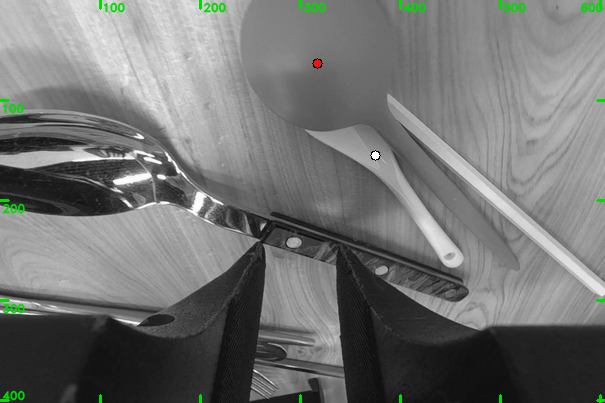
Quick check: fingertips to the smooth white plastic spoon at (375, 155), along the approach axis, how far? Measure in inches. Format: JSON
{"estimate_in": 0.6}

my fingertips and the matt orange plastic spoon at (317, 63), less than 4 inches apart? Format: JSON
{"estimate": true}

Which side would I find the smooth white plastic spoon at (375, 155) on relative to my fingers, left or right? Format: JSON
{"estimate": "right"}

